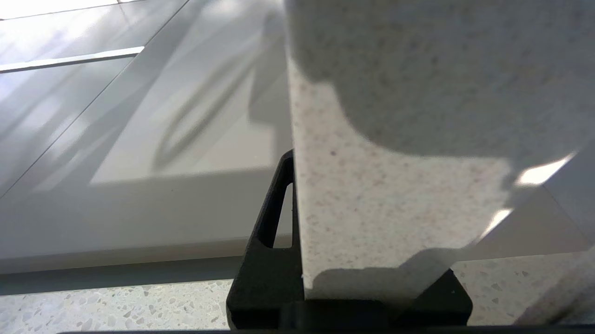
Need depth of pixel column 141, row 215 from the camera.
roughly 225 mm
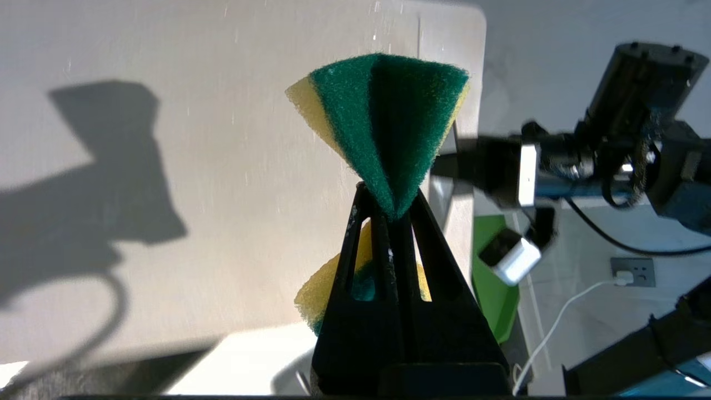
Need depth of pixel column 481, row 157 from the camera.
roughly 307 mm
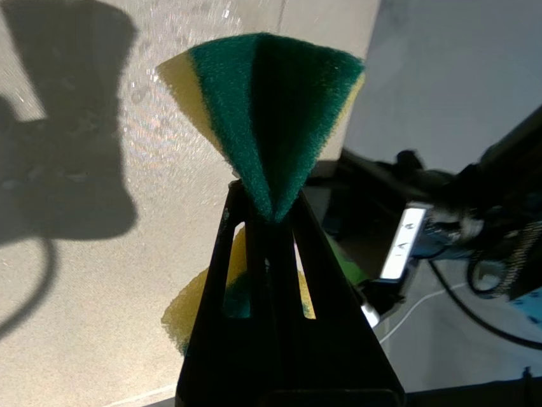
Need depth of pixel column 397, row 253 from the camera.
roughly 221 mm
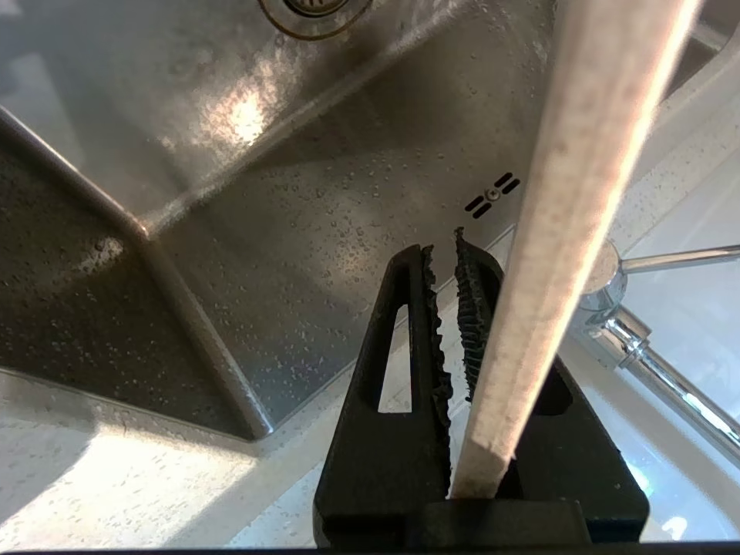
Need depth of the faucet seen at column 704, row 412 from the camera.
roughly 335 mm
